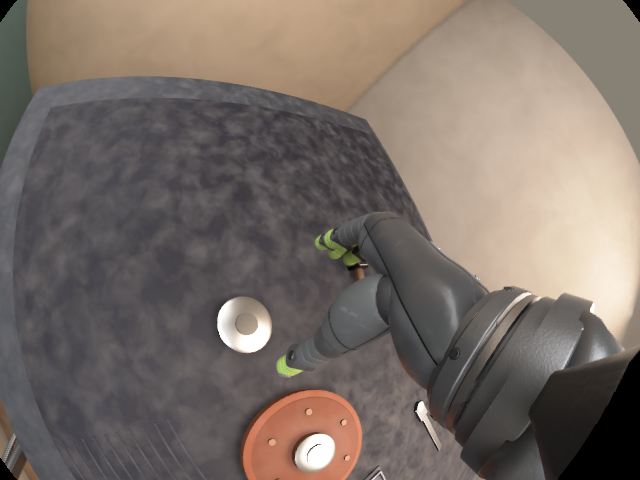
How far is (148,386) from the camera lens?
21.4 cm

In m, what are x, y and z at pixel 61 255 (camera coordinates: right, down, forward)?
(-0.389, 0.023, 0.193)

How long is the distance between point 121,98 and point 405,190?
999 millimetres

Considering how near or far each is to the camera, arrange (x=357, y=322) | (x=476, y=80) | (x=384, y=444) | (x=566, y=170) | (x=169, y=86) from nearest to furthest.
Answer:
(x=357, y=322)
(x=384, y=444)
(x=169, y=86)
(x=566, y=170)
(x=476, y=80)

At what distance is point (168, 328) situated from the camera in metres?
0.270

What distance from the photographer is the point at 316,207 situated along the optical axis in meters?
0.544

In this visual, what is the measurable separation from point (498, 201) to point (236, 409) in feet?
6.627

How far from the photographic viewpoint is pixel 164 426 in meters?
0.198

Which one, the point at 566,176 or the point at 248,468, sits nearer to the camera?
the point at 248,468

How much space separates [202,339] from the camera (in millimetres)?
293

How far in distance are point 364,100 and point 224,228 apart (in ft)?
8.088

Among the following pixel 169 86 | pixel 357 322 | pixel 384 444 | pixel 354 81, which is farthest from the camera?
pixel 354 81

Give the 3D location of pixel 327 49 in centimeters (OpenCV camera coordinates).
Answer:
(6.4, -162.1, 152.1)

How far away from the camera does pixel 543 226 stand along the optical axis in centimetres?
118.5

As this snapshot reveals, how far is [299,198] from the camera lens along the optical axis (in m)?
0.524

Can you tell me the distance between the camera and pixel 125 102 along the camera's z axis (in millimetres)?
333

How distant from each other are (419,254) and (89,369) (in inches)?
15.82

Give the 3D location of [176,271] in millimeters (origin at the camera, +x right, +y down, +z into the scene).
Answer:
(-221, 48, 310)

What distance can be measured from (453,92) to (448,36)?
0.636m

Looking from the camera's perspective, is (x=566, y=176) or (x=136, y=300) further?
(x=566, y=176)

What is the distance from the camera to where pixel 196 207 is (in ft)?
1.213

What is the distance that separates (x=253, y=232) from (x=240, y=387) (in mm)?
271

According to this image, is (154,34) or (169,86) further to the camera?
(154,34)
